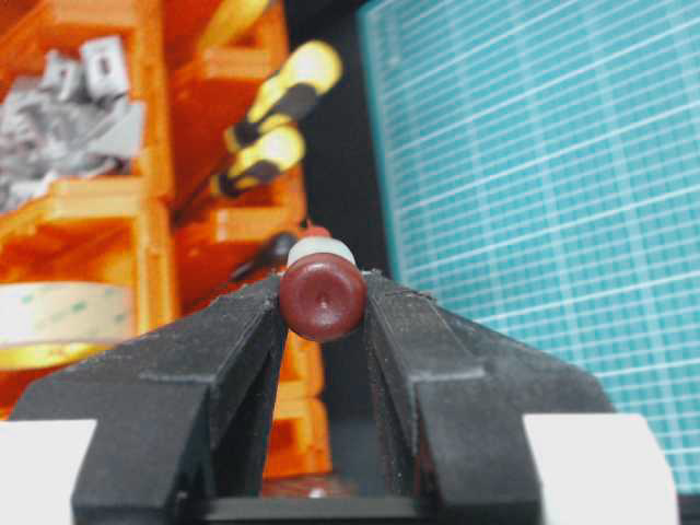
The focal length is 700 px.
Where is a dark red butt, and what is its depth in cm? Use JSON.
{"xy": [322, 298], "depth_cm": 13.9}
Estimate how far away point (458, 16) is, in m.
0.54
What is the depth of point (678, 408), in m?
0.41
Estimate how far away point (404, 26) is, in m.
0.58
